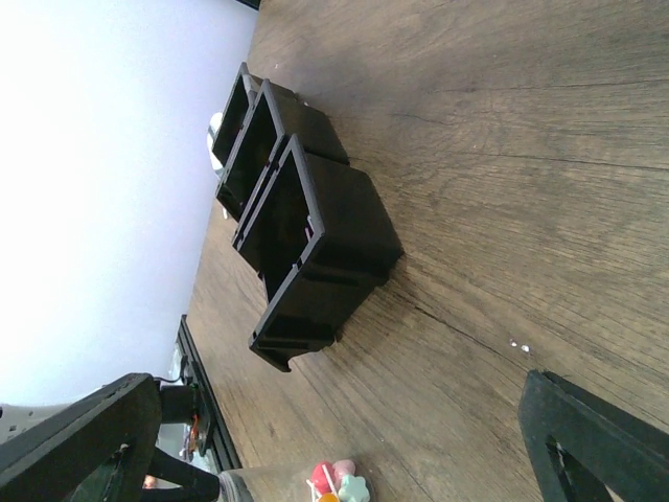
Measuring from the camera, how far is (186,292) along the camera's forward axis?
97.0cm

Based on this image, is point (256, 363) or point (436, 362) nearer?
point (436, 362)

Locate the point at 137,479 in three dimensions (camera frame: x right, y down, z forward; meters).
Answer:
(-0.042, 0.049, 0.086)

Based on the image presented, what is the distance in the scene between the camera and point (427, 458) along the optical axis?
26.1 cm

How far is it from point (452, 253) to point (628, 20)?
0.15 metres

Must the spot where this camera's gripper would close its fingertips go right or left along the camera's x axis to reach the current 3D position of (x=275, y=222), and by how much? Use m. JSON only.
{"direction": "left", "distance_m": 0.058}

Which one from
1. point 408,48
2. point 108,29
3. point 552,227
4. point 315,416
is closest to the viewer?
point 552,227

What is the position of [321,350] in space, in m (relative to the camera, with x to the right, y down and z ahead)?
(-0.011, 0.097, 0.397)

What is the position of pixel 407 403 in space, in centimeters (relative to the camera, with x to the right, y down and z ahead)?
(5.2, 10.7, 28.5)

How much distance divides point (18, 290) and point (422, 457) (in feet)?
2.88

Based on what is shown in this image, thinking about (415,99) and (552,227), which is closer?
(552,227)

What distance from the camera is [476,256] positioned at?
0.834ft

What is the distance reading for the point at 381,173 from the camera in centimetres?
36.0

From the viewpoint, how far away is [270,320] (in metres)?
0.32

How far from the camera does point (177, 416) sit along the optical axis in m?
0.68

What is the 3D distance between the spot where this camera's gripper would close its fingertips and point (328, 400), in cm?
29.4

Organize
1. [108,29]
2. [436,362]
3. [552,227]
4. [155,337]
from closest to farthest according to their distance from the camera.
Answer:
1. [552,227]
2. [436,362]
3. [108,29]
4. [155,337]

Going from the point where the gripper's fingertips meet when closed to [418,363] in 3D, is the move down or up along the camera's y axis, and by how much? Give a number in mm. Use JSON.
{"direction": "down", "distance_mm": 43}

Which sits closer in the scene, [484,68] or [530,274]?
[530,274]

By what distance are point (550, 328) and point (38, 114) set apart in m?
0.91

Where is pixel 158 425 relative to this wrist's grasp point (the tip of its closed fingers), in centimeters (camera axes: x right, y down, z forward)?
(-4.3, 0.7, 0.2)

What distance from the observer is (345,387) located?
35.2 centimetres

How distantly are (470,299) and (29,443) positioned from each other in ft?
0.76

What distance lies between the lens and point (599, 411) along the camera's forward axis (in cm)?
7.1

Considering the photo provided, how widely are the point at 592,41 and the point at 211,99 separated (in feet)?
2.67

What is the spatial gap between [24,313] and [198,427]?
46.0 cm

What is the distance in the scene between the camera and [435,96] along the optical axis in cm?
31.3
